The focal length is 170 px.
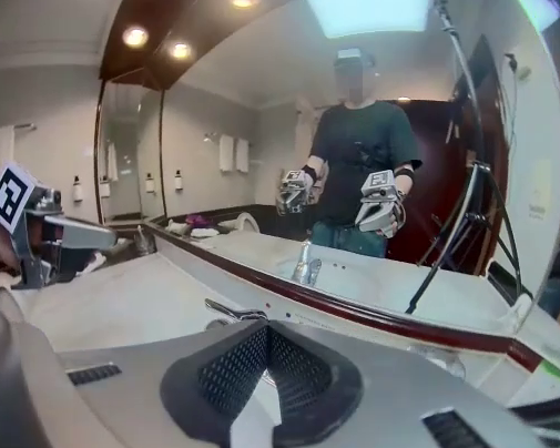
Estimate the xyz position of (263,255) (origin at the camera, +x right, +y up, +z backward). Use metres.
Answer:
(-0.080, -0.153, -0.797)

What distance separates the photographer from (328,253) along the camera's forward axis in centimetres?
81.8

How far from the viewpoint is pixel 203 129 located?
4.535ft

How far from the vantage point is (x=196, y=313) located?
0.371m

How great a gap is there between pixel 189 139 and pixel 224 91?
0.701m

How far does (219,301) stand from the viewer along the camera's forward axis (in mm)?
425

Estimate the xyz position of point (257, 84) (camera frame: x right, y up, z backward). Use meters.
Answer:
(-0.214, 1.474, -1.482)

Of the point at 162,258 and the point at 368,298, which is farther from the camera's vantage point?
the point at 162,258

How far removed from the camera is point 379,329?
214mm

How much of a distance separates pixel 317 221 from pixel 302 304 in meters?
0.678

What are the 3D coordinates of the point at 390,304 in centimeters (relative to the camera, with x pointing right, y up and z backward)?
(33.2, -23.3, -41.8)

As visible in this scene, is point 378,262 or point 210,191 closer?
point 378,262

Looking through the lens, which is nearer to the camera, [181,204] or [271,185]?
[181,204]

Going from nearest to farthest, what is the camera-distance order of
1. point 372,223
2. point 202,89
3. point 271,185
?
1. point 372,223
2. point 202,89
3. point 271,185

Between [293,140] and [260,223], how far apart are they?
1.040 metres

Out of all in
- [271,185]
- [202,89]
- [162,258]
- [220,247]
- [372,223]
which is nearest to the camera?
[372,223]

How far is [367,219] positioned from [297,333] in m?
0.421

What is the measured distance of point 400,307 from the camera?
1.301ft

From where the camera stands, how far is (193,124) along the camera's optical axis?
4.257ft

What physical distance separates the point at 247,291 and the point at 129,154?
1.473m

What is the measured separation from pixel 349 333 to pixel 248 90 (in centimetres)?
216.9

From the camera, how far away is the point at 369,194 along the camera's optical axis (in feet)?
1.518

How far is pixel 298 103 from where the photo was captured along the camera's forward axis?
1626 mm
